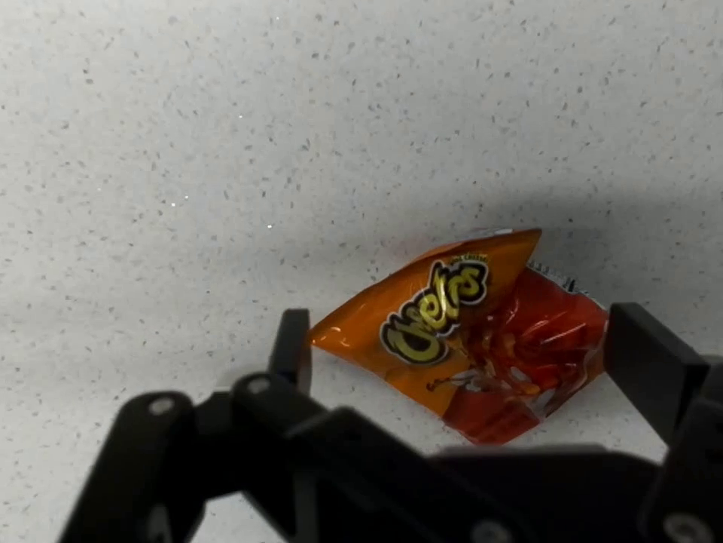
Q1. I'm checking: pixel (x=182, y=34) further than 6 inches from the camera? (Y/N)
A1. Y

Q2. How far does pixel (x=403, y=74) lie from the point of view of this shot?
A2. Pixel (x=403, y=74) is at a depth of 9.7 inches.

Q3. Let me check the distance from pixel (x=403, y=74) to pixel (x=182, y=34).
A3. Straight-line distance, pixel (x=403, y=74) to pixel (x=182, y=34): 3.9 inches.

Q4. how far between pixel (x=553, y=237) and pixel (x=489, y=381)
A4. Pixel (x=489, y=381) lies at a distance from pixel (x=553, y=237) of about 3.1 inches.

Q5. How far away does pixel (x=244, y=352) sit from the point where this was shot?
A5. Measured from the camera, pixel (x=244, y=352) is 11.3 inches away.

Q6. distance from camera to pixel (x=500, y=210)?
A6. In this image, the depth of pixel (x=500, y=210) is roughly 10.6 inches.

